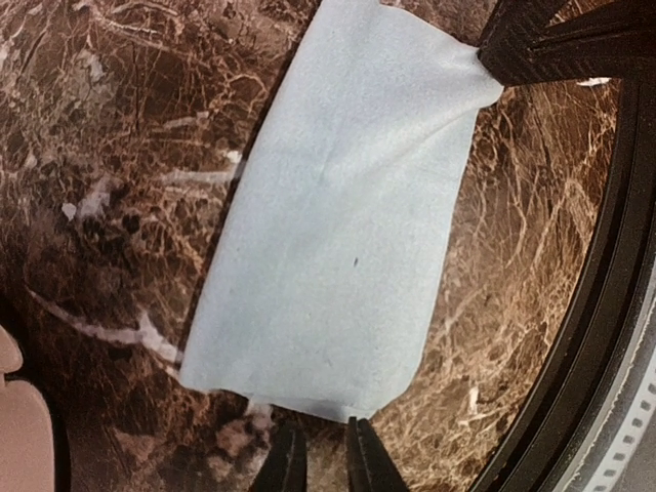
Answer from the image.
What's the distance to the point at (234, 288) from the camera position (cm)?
~9.5 cm
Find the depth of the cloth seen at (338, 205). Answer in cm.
~9.8 cm
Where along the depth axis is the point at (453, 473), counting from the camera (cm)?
~11.0 cm
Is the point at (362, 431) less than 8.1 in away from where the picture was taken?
yes
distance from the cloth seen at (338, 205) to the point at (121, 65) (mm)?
~84 mm
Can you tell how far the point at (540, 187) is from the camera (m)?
~0.112 m
